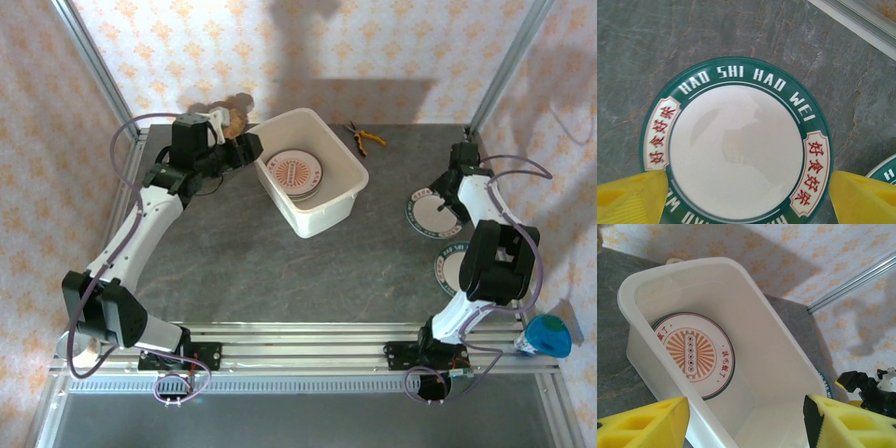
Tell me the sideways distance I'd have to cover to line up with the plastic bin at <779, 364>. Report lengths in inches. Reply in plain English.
Should be 2.7 inches to the right.

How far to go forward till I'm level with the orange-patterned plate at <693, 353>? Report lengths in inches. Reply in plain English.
About 9.6 inches.

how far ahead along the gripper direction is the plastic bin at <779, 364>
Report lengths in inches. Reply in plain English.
10.0 inches in the pointing direction.

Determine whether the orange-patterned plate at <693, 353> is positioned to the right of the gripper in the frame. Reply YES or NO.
NO

